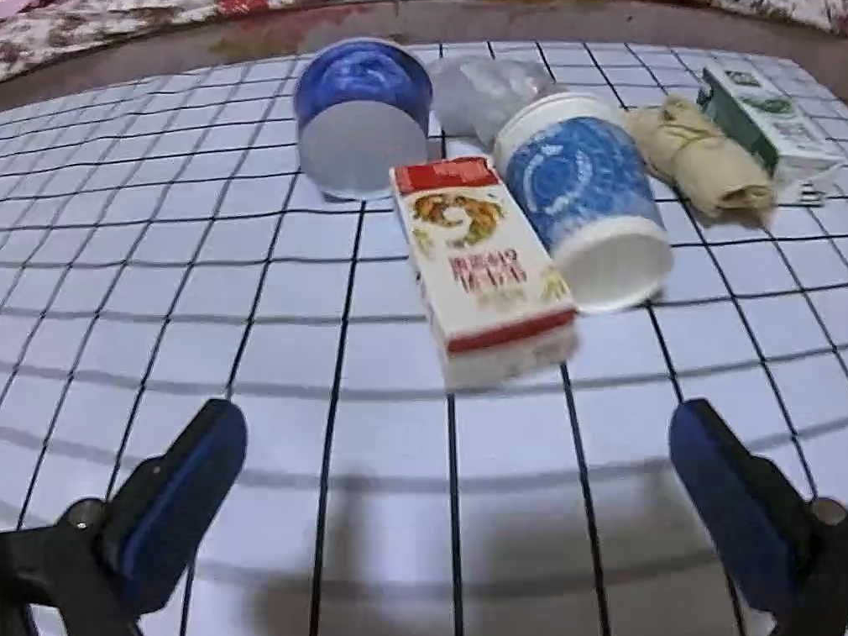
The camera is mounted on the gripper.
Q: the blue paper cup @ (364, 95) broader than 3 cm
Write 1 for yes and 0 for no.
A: 1
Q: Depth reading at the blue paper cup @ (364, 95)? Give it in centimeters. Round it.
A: About 24 cm.
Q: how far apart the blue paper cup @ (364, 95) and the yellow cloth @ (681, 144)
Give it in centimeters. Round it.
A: About 17 cm.
